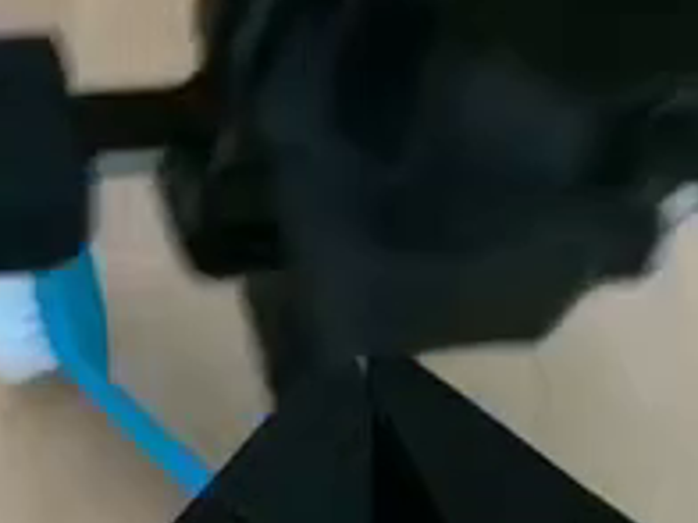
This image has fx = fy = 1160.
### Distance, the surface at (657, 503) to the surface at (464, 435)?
261 mm

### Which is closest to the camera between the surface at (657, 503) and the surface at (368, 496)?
the surface at (368, 496)

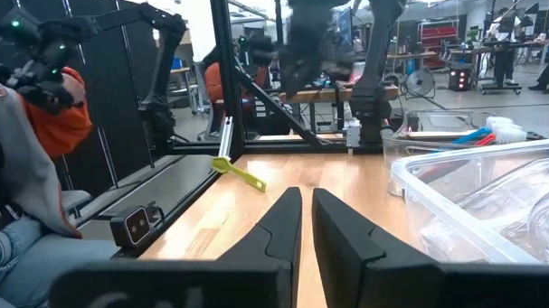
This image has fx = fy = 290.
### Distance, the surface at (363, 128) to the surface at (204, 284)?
759 mm

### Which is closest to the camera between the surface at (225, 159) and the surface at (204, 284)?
the surface at (204, 284)

